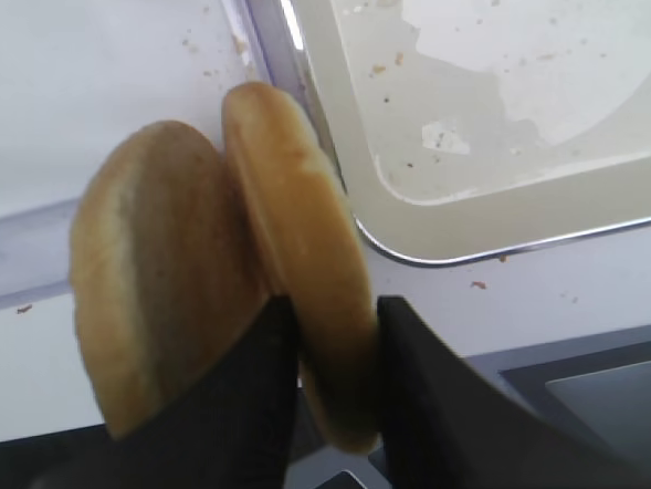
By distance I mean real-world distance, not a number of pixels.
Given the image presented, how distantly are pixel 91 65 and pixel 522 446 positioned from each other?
0.166 meters

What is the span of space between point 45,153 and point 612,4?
18.6 cm

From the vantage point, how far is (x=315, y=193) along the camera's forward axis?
100 mm

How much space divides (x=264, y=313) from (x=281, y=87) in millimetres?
90

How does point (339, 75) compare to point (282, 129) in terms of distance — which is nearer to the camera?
point (282, 129)

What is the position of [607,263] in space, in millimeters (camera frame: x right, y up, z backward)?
(103, -7, -198)

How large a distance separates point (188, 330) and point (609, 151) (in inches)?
5.64

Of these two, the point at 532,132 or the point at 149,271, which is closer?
the point at 149,271

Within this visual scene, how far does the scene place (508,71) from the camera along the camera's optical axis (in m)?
0.165

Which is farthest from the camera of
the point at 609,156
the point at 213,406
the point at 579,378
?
the point at 579,378

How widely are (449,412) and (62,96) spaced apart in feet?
0.531

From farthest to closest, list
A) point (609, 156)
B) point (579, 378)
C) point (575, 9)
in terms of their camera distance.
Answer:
point (579, 378) > point (609, 156) > point (575, 9)

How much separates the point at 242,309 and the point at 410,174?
7.3 cm

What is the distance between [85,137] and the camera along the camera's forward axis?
18.3 cm

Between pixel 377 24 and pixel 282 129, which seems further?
pixel 377 24

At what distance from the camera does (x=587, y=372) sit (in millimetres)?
427

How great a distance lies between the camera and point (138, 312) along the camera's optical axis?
105mm

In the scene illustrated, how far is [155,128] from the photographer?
0.136 m

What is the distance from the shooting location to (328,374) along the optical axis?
107 millimetres

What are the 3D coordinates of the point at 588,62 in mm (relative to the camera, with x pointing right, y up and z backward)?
(80, 56, -162)

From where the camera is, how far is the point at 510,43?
161 mm

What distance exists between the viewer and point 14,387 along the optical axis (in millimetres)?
239

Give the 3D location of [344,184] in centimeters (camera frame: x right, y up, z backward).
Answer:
(0.6, 2.0, -17.9)
